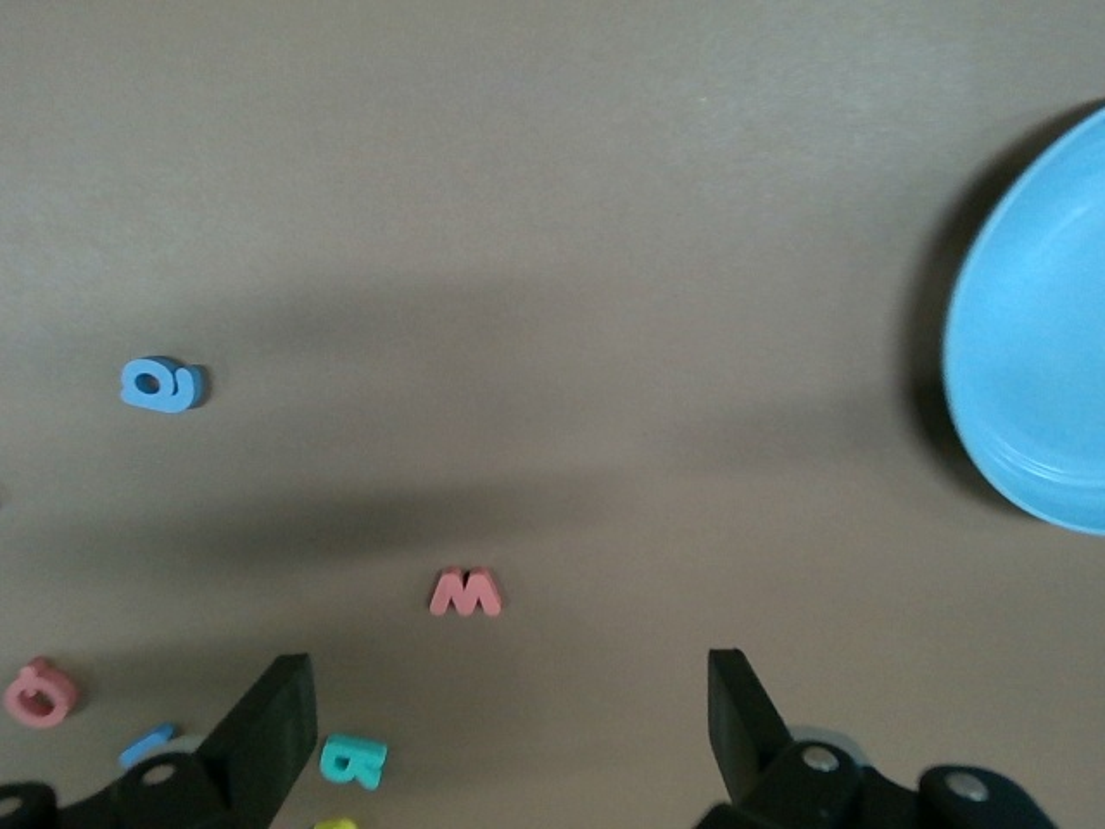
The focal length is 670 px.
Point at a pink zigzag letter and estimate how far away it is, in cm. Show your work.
Position in the image: (454, 591)
Edges: (434, 591), (498, 591)
Apparent size = 498 - 434 = 64 px
True size ≈ 3.2 cm
Depth = focal length × true size / apparent size = 670 × 3.2 / 64 = 33.5 cm
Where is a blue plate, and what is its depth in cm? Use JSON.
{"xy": [1026, 315], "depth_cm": 29.8}
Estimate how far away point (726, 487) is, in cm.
32.9
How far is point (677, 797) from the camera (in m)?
0.38
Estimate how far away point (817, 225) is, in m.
0.29
